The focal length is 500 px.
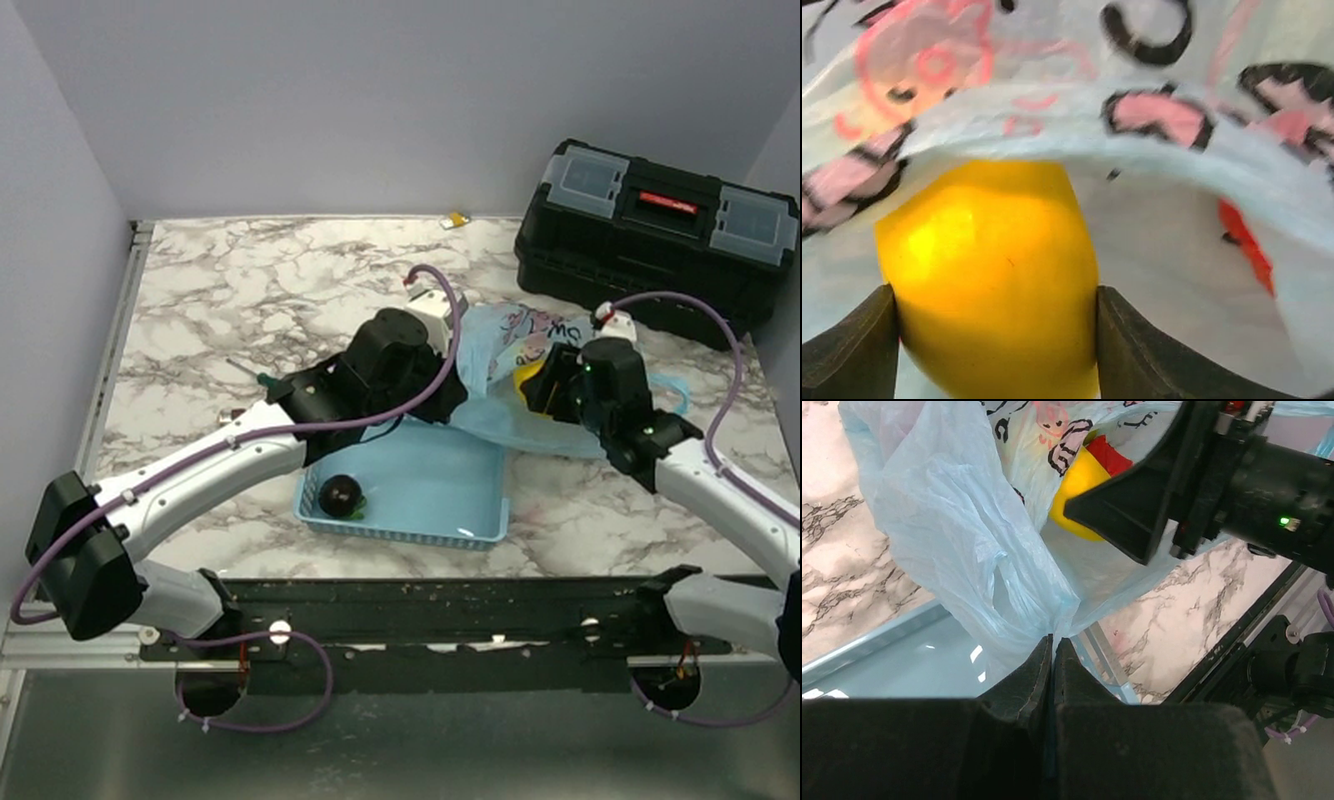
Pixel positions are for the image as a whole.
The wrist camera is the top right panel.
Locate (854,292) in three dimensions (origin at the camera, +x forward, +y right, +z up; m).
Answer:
(0.212, -0.095, -0.041)

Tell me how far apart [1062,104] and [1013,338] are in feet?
0.19

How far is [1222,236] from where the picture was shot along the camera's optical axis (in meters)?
0.24

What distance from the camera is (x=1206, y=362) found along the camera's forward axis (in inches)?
3.58

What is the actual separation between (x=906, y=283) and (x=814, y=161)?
0.04 metres

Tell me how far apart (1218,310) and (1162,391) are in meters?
0.17

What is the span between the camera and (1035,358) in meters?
0.12

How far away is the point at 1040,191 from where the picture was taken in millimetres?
131

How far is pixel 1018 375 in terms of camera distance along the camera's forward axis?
0.396 ft

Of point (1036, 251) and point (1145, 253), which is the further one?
point (1145, 253)

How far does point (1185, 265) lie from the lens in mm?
245

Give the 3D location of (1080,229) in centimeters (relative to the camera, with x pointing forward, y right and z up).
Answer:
(13.6, 0.3, -0.8)

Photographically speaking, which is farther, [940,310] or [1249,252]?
[1249,252]

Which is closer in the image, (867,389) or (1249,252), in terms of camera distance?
(867,389)

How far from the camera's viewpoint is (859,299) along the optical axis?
0.21m

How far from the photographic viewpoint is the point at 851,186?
0.10 m

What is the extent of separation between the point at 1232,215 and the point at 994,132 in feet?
0.49

